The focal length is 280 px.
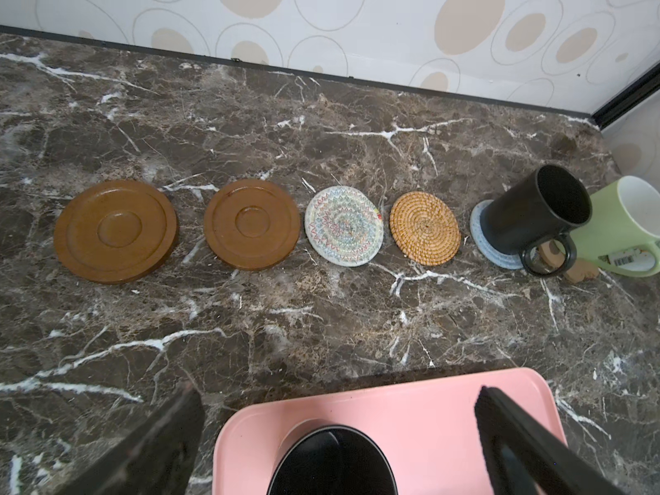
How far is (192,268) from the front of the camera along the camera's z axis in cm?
31.1

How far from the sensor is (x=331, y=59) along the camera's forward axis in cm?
47.2

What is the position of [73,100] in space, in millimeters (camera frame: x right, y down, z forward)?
(-315, -169, 354)

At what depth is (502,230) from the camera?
0.37 m

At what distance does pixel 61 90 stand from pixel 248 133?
224 millimetres

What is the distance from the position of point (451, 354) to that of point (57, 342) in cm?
40.8

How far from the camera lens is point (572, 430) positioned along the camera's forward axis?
32.9 cm

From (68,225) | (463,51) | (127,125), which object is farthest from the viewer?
(463,51)

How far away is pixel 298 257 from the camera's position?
34.0 cm

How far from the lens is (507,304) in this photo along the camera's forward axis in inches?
14.71

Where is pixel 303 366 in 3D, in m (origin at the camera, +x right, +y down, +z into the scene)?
(-0.028, 0.119, 0.298)

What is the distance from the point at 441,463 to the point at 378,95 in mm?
489

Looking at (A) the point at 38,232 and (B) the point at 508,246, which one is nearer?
(A) the point at 38,232

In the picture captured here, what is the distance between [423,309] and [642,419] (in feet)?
1.08

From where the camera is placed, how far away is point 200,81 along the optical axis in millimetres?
402

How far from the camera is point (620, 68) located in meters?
0.52

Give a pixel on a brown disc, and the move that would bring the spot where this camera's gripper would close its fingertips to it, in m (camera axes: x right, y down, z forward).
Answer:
(115, 231), offset (-0.229, -0.067, 0.207)

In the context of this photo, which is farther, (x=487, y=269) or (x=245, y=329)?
(x=487, y=269)
